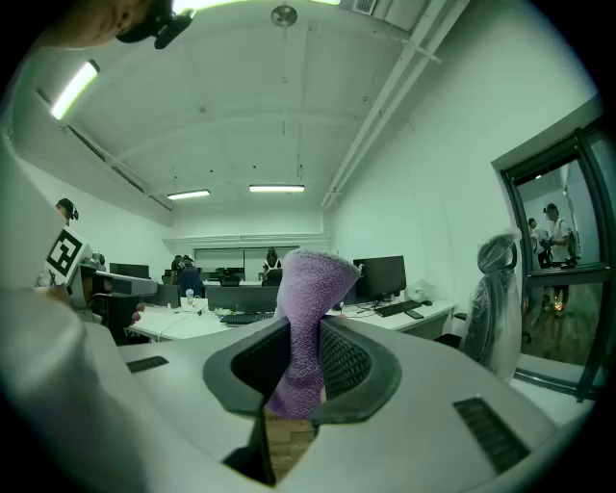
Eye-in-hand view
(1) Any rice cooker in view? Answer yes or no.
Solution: no
(2) At what distance from the camera does the spot at [256, 172] appear in m?
Solution: Roughly 3.18m from the viewpoint.
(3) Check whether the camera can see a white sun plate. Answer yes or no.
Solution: no
(4) Distance of the cloth from the lens in m?
Solution: It's about 0.10m away.
